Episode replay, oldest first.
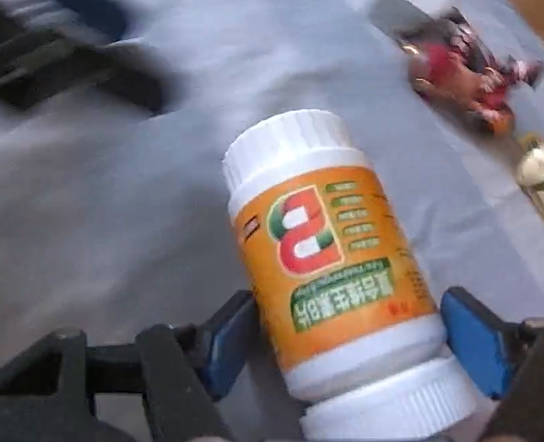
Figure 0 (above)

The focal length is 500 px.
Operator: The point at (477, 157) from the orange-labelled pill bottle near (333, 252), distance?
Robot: 16.8 cm
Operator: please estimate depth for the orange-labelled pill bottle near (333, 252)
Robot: 12.1 cm
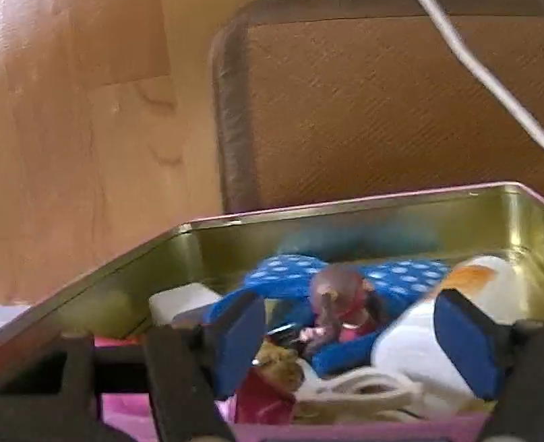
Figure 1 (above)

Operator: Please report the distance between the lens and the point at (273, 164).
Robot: 43.7 cm
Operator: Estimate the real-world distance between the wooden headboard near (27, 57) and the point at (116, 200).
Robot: 17.2 cm
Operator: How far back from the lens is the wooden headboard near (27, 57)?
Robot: 44.2 cm
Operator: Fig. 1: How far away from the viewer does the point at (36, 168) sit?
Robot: 47.7 cm
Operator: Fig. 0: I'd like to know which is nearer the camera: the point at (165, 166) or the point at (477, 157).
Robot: the point at (165, 166)
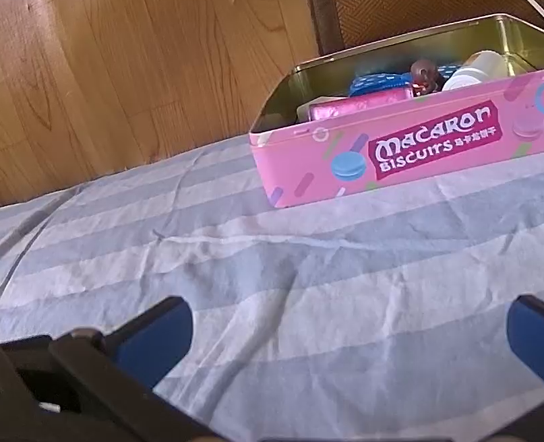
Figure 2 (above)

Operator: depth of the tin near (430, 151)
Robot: 38.5 cm
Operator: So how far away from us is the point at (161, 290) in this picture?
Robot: 38.2 cm
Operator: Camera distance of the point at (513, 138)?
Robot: 36.7 cm
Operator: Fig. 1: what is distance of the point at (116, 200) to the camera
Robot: 48.0 cm
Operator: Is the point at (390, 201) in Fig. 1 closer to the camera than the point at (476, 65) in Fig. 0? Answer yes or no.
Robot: no
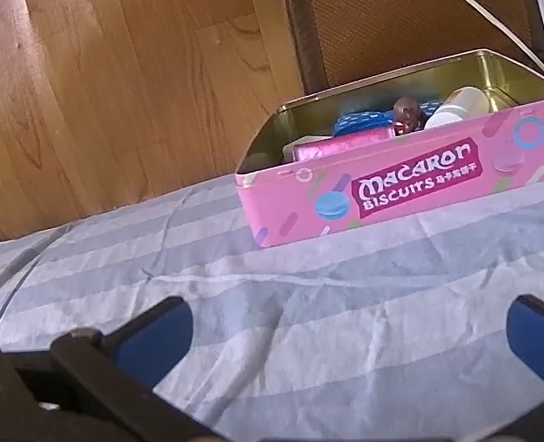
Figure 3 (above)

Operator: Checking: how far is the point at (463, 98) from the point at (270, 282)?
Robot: 29.2 cm
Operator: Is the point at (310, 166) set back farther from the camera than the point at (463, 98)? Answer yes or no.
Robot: no
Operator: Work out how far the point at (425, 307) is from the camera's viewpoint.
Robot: 29.9 cm
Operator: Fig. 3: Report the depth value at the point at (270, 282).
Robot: 38.5 cm
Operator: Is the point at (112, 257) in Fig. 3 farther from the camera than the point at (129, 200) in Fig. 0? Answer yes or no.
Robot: yes
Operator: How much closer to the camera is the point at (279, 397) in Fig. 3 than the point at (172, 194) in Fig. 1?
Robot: 19.6 cm
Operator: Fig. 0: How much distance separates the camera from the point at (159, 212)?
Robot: 17.8 cm
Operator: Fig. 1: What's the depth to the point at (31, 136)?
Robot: 46.7 cm
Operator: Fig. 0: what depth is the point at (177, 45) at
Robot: 22.3 cm
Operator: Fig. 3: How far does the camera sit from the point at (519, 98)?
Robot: 52.1 cm
